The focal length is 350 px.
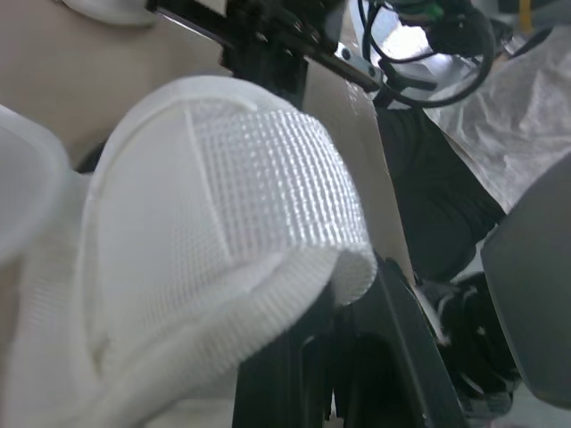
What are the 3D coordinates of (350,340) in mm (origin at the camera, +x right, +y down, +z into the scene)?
(11, 22, 60)

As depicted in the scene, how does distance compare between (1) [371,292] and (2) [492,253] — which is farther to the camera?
(2) [492,253]

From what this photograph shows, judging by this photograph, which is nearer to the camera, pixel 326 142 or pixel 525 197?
pixel 326 142

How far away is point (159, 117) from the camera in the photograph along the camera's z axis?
0.065m

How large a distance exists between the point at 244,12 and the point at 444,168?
0.822 m

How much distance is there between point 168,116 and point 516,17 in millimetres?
316

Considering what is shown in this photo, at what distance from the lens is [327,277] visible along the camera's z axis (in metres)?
0.061

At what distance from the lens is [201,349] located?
2.37 inches

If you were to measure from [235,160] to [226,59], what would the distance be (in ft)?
0.463

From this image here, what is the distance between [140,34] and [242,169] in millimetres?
204

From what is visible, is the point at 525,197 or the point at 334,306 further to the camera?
the point at 525,197

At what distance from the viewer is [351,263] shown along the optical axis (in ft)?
0.202

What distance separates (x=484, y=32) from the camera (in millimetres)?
157

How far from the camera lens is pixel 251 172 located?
5.6cm

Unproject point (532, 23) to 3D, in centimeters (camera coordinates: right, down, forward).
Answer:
(19.0, -14.6, 27.2)

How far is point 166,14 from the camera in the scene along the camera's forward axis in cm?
15.6

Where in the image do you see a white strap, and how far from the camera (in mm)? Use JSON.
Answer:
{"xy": [251, 178], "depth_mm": 56}

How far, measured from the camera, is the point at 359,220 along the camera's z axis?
0.206 ft
